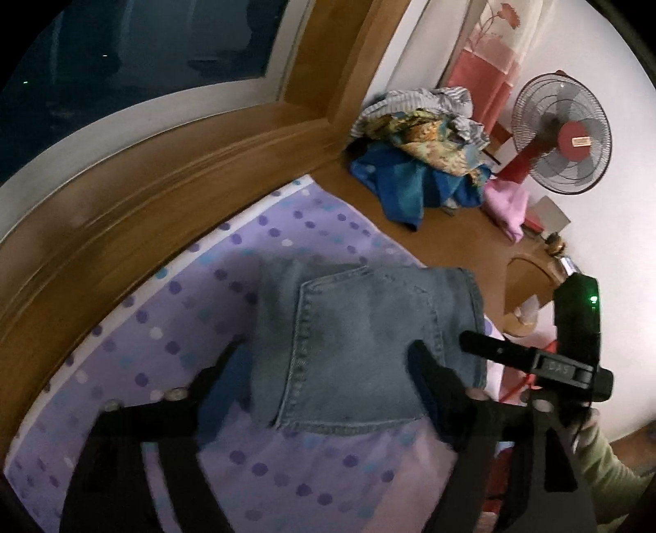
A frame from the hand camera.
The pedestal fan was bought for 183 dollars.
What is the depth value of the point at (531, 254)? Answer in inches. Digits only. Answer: 23.5
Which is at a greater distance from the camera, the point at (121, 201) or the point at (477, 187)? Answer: point at (477, 187)
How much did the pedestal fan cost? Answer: The pedestal fan cost 183 dollars.
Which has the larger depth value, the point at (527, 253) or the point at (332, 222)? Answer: point at (527, 253)
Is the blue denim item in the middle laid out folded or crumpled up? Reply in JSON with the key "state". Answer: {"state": "folded"}
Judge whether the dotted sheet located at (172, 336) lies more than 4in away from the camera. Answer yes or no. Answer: yes
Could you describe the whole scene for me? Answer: A folded piece of blue denim lies on a purple polka-dot sheet, with black gripper jaws on either side of it. Behind it are a pile of colourful clothes and a fan with a red centre, next to a pale wall. Brown wood and a dark glass panel run along the left, and part of another black device shows at the right.
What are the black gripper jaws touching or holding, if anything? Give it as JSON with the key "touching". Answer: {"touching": "blue denim garment"}
